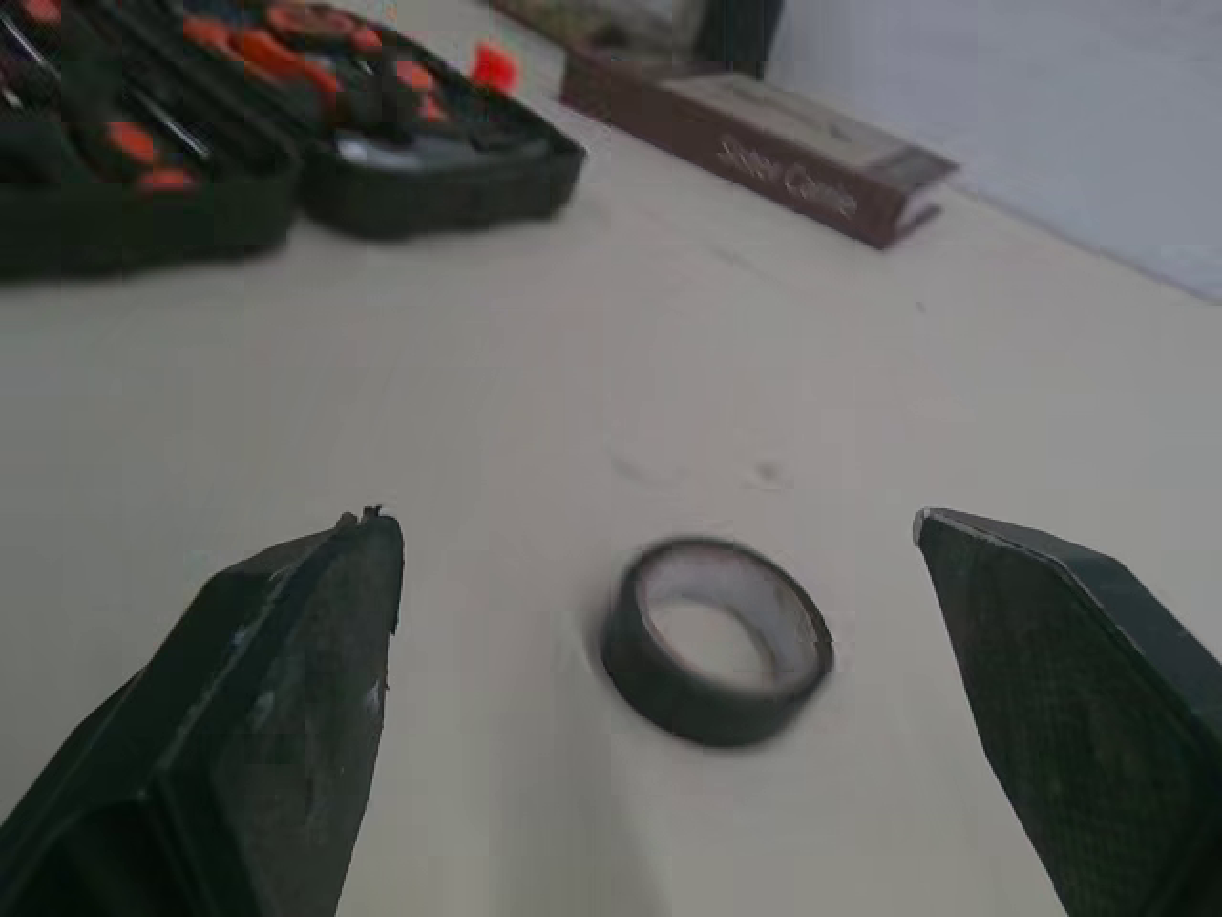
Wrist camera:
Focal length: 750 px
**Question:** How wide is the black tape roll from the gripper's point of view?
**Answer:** ~4.9 centimeters

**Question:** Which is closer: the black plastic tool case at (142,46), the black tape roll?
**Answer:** the black tape roll

